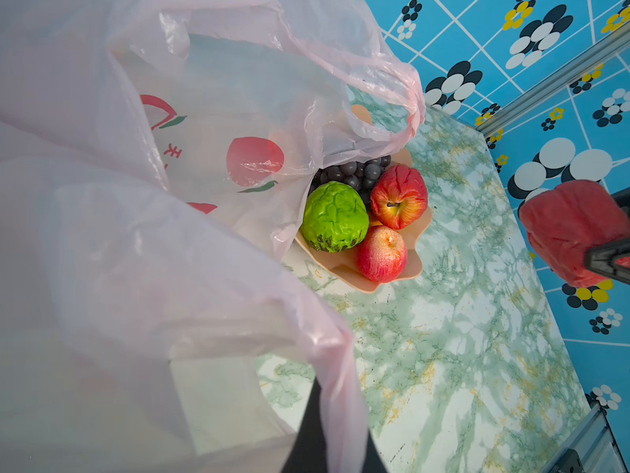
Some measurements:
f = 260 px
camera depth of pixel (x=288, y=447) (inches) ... 9.4
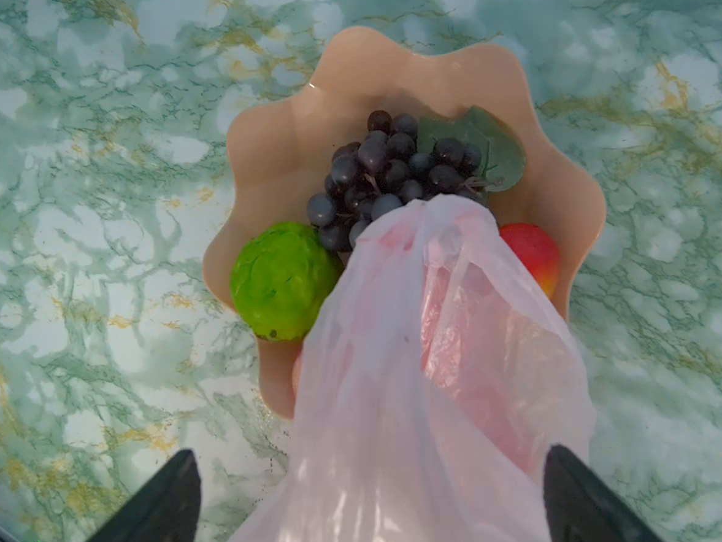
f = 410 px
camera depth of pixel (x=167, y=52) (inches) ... 14.2
